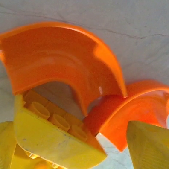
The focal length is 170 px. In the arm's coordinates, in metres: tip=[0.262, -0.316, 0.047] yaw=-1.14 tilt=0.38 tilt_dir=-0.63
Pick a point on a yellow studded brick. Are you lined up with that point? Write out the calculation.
Yellow studded brick: pixel (51, 132)
Where the gripper would land: (71, 130)
Offset right in the image ≈ -0.013 m
Offset up in the image ≈ 0.004 m
Image right, in the arm's axes = (cos(yaw), sin(yaw)) = (cos(-1.14), sin(-1.14)) = (0.418, -0.909)
Image up, in the arm's axes = (-sin(yaw), cos(yaw)) = (0.909, 0.418)
Move = offset right × image right + offset up × image up = -0.013 × (0.418, -0.909) + 0.004 × (0.909, 0.418) = (-0.002, 0.013) m
Target = tip + move = (0.262, -0.316) + (-0.002, 0.013) = (0.260, -0.303) m
Distance to move = √((-0.002)² + 0.013²) = 0.013 m
Lined up (within 0.02 m)? 0.013 < 0.02, so yes
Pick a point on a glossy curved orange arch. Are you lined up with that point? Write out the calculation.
Glossy curved orange arch: pixel (59, 58)
Where the gripper would land: (71, 130)
Offset right in the image ≈ -0.002 m
Offset up in the image ≈ 0.038 m
Image right, in the arm's axes = (cos(yaw), sin(yaw)) = (cos(-1.14), sin(-1.14)) = (0.418, -0.909)
Image up, in the arm's axes = (-sin(yaw), cos(yaw)) = (0.909, 0.418)
Move = offset right × image right + offset up × image up = -0.002 × (0.418, -0.909) + 0.038 × (0.909, 0.418) = (0.034, 0.018) m
Target = tip + move = (0.262, -0.316) + (0.034, 0.018) = (0.296, -0.298) m
Distance to move = √(0.034² + 0.018²) = 0.038 m
Lined up (within 0.02 m)? 0.038 ≥ 0.02, so no
